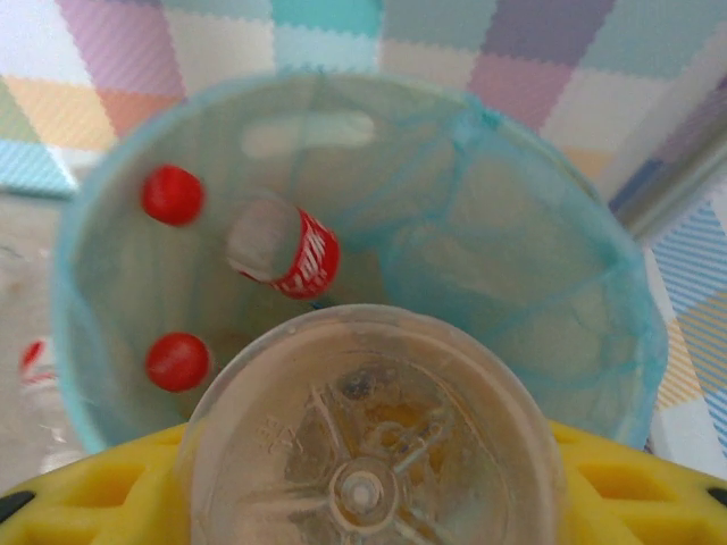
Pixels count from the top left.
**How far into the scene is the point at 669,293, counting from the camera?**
I'd say 0.492 m.

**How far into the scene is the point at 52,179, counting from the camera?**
I'd say 0.543 m.

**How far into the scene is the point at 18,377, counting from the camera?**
I'd say 0.440 m.

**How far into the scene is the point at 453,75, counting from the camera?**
I'd say 0.395 m.

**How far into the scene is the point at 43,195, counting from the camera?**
I'd say 0.562 m.

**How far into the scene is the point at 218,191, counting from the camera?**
I'd say 0.272 m.

